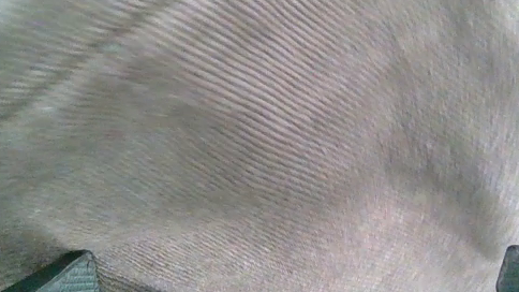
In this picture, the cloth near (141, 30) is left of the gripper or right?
Left, judging by the image.
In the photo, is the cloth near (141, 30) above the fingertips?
Yes.
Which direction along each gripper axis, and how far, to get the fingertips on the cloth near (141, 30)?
It's 3.0 cm left, 5.3 cm up and 0.8 cm forward.
